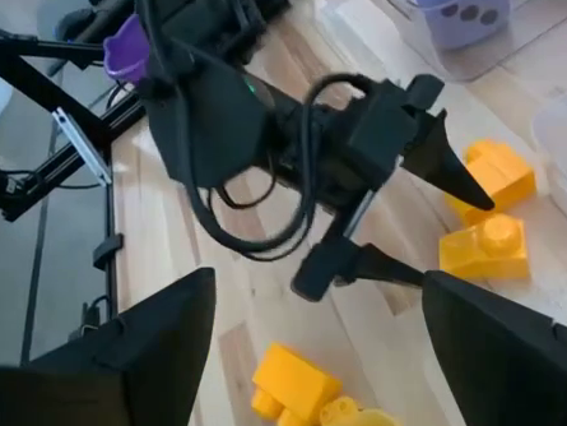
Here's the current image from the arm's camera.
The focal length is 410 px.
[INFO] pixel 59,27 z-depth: 964 mm.
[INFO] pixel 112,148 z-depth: 769 mm.
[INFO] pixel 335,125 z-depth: 253 mm.
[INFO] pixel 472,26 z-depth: 423 mm.
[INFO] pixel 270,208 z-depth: 490 mm.
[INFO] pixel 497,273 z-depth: 319 mm.
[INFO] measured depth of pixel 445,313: 93 mm.
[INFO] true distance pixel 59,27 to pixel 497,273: 1059 mm.
